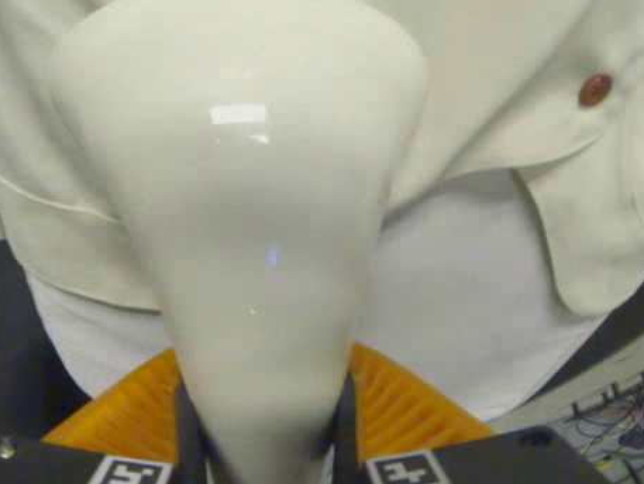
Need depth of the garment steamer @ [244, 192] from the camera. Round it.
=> around 0.10 meters
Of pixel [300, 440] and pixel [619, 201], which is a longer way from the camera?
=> pixel [619, 201]
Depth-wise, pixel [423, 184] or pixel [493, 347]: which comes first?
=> pixel [423, 184]
